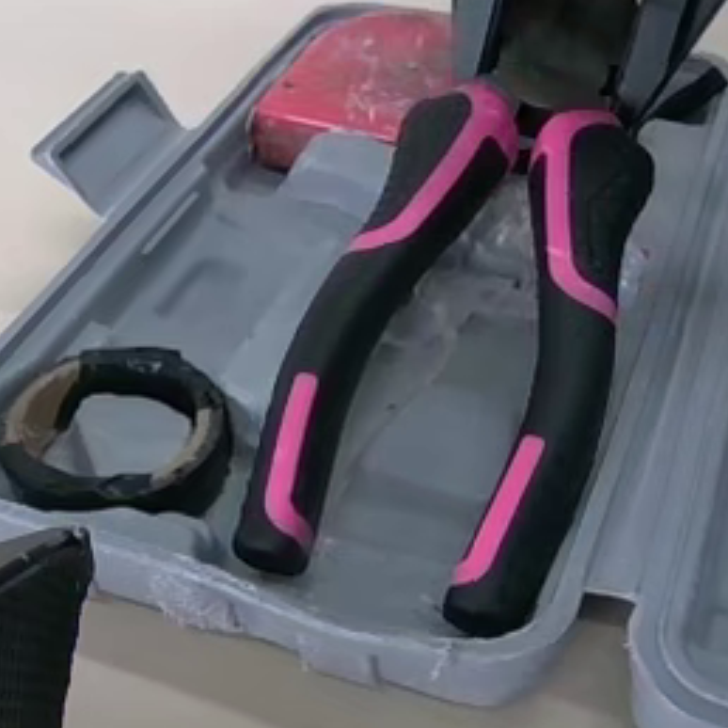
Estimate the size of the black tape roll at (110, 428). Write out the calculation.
Actual size ≈ 4.2 cm
Endpoints: (5, 425), (230, 433)
Size in pixels = √((230 - 5)² + (433 - 425)²) = 225 px
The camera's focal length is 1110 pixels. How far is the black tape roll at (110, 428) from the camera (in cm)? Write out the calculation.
Depth = focal length · actual size / size in pixels = 1110 · 4.2 / 225 = 20.7 cm
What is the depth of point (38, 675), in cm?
8.7
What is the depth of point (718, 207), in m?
0.244
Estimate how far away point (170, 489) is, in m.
0.192
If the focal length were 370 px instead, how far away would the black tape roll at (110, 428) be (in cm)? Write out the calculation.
Depth = focal length · actual size / size in pixels = 370 · 4.2 / 225 = 6.9 cm
